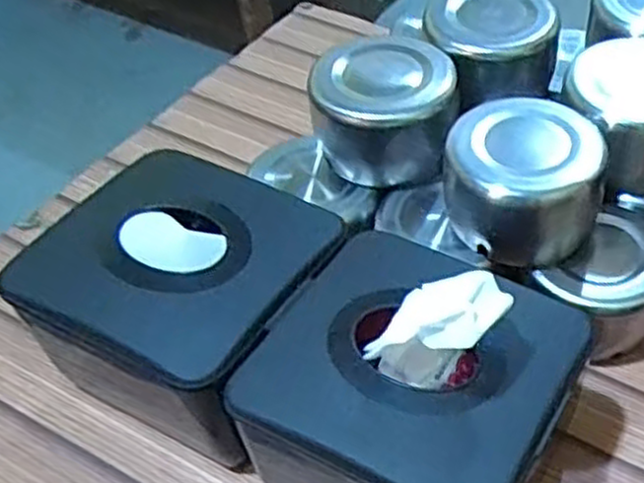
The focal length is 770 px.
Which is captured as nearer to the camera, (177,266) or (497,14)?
(177,266)

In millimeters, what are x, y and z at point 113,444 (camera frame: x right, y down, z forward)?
(-103, 104, 415)

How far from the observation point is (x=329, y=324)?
1.106 ft

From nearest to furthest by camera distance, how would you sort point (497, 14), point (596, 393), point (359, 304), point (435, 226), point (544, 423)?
1. point (544, 423)
2. point (359, 304)
3. point (596, 393)
4. point (435, 226)
5. point (497, 14)

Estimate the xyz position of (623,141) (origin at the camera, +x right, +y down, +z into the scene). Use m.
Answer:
(0.166, -0.056, 0.407)

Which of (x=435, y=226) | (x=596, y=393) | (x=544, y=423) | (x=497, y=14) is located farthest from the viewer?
(x=497, y=14)

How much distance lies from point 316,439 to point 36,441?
19.3 cm

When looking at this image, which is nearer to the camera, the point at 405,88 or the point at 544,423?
the point at 544,423

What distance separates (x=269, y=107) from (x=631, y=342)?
34.5 centimetres

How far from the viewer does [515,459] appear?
28.2 centimetres

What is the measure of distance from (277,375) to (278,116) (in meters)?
0.334

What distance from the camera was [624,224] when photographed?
1.316 feet

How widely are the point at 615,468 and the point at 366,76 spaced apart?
9.78 inches

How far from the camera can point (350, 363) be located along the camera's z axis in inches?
12.59

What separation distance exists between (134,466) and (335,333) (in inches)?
5.64

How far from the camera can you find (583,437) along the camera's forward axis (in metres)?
0.370

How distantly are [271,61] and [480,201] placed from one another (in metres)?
0.321

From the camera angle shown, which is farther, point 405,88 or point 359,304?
point 405,88

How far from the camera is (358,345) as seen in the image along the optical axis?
32.4cm

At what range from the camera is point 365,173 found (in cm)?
45.1

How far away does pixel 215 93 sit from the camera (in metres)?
0.614

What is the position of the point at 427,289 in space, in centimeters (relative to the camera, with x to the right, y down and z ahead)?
(4.2, 1.9, 29.8)

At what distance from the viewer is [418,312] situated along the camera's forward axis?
298mm
